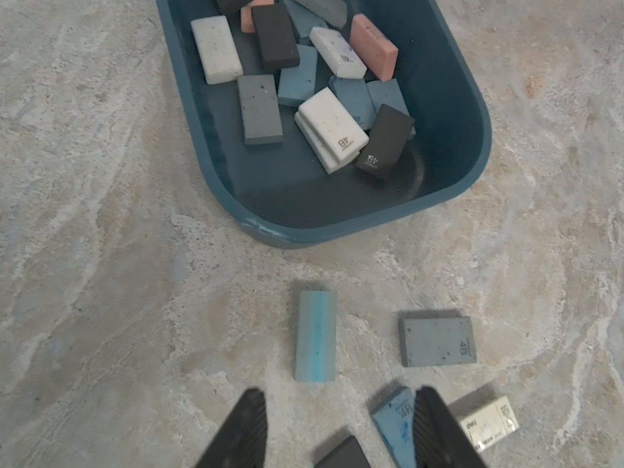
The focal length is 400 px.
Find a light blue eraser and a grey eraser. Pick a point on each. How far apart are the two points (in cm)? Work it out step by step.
Light blue eraser: at (317, 302), depth ~ 22.3 cm
Grey eraser: at (254, 87), depth ~ 26.3 cm
Gap in the image plane ~ 13.0 cm
Depth gap = 26.3 - 22.3 = 4.0 cm
Total distance = sqrt(gap in the image plane**2 + depth gap**2) = sqrt(13.0**2 + 4.0**2) = 13.6 cm
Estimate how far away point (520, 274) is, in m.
0.273
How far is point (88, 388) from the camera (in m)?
0.196
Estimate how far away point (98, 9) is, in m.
0.274
